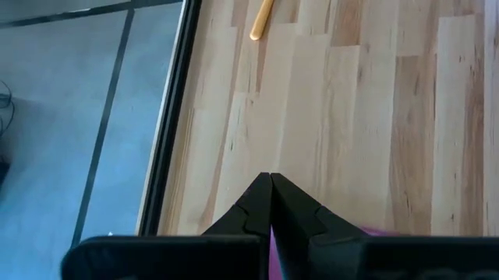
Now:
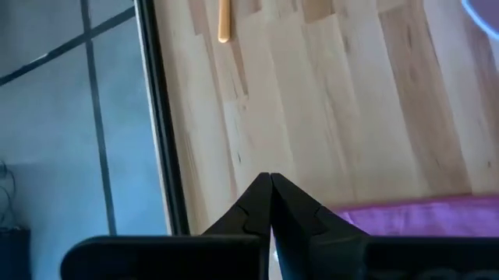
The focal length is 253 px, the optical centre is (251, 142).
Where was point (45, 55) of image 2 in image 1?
[87, 9]
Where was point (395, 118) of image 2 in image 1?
[382, 152]
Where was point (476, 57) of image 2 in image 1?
[468, 120]
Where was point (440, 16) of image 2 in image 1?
[448, 75]
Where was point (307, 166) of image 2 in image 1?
[290, 172]
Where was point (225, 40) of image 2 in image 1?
[256, 38]
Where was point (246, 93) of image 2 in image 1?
[258, 90]
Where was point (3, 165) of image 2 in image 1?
[9, 95]
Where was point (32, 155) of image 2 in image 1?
[39, 95]
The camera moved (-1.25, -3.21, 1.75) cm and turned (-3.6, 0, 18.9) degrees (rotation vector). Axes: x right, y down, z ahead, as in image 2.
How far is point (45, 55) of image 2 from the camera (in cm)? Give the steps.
Match in image 1: (87, 9)
Lens distortion: small
Corrected for the turn = (87, 9) rotated by (3.6, 0, -18.9) degrees = (44, 51)
Shift in y = 51 − 55 = -4 px, too small to triangulate
Depth by eye ≈ 202.5 cm
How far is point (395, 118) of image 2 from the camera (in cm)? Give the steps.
Match in image 1: (382, 152)
Lens distortion: small
Corrected for the turn = (382, 152) rotated by (3.6, 0, -18.9) degrees = (376, 93)
Shift in y = 93 − 118 = -25 px
Pixels from centre = 93 − 142 = -49 px
Depth = (focal length × move down − pixels from centre × move ahead) / shift = (253 × (-3.21) − (-49) × 1.75) / (-25) = (-812.13 − (-85.75)) / (-25) = -726.38 / (-25) = 29.1 cm
